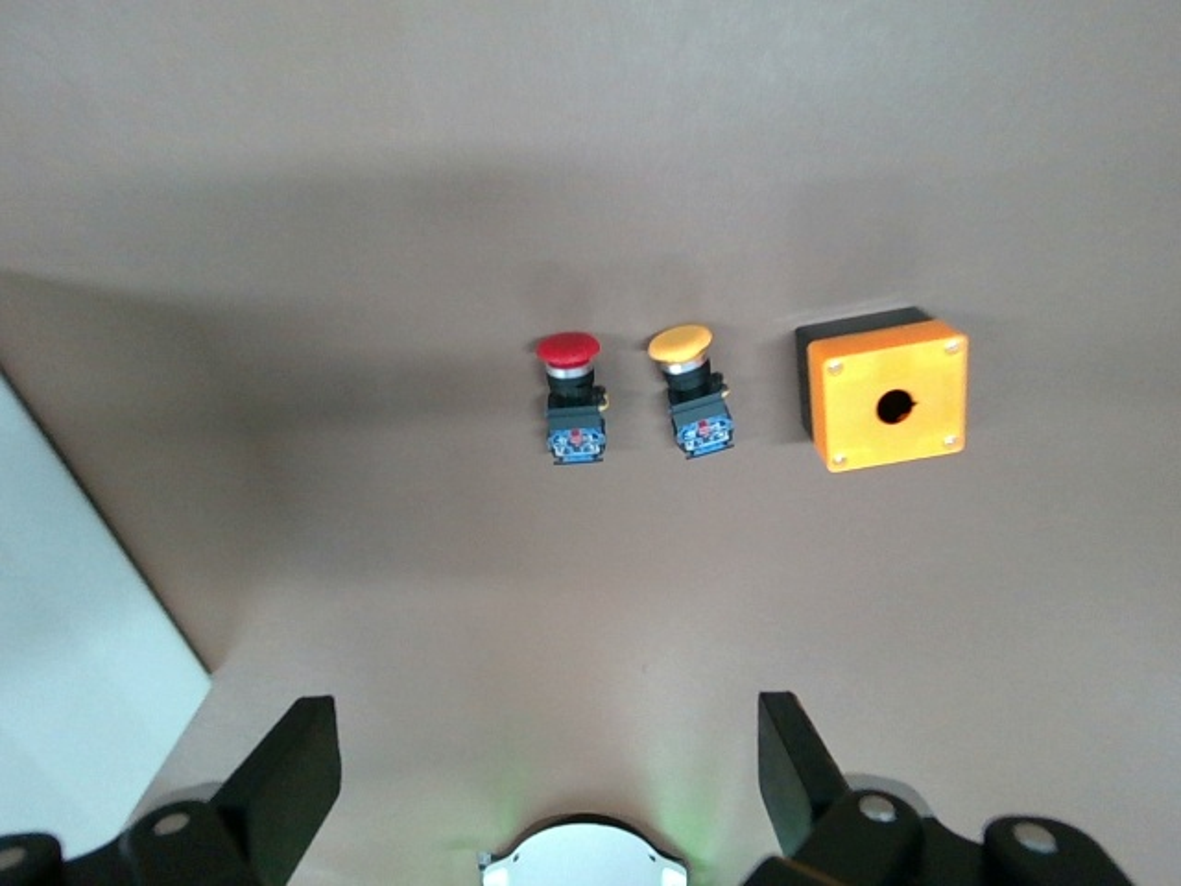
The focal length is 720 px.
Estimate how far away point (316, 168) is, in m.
0.398
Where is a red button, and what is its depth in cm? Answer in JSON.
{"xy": [567, 349], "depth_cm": 42.2}
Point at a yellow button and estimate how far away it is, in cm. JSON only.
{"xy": [678, 342], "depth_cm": 41.9}
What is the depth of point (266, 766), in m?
0.120
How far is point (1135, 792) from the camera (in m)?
0.612
